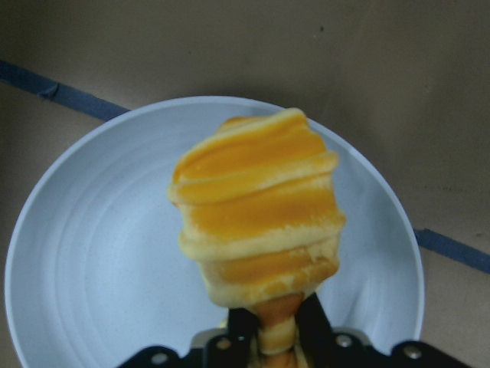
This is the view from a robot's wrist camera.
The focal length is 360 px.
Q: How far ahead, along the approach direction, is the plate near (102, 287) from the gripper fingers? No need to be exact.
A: 3cm
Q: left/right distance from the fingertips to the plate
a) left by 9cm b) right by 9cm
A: a)
